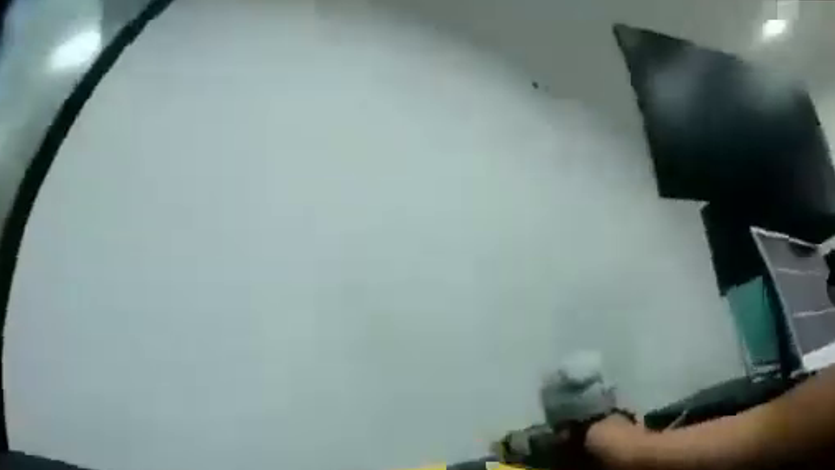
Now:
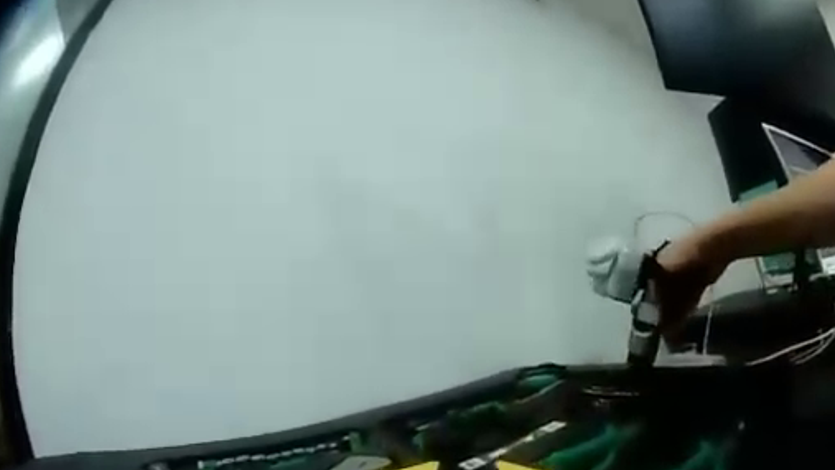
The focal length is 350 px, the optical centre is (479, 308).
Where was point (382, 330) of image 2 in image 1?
[369, 411]
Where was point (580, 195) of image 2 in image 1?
[571, 294]
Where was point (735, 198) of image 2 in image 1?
[723, 293]
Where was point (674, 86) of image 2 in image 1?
[669, 194]
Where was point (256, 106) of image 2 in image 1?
[273, 169]
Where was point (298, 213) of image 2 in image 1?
[301, 285]
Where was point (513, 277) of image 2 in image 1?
[500, 373]
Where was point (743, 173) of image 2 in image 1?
[731, 272]
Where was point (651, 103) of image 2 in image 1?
[647, 206]
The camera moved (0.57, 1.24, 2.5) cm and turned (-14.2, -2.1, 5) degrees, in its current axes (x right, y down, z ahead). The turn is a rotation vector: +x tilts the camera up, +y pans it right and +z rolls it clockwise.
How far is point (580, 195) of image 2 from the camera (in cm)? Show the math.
Match in image 1: (571, 294)
Lens distortion: too large to triangulate
Depth by eye ≈ 101.6 cm
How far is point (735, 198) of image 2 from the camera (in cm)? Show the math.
Match in image 1: (723, 293)
Lens distortion: too large to triangulate
Depth by eye ≈ 91.2 cm
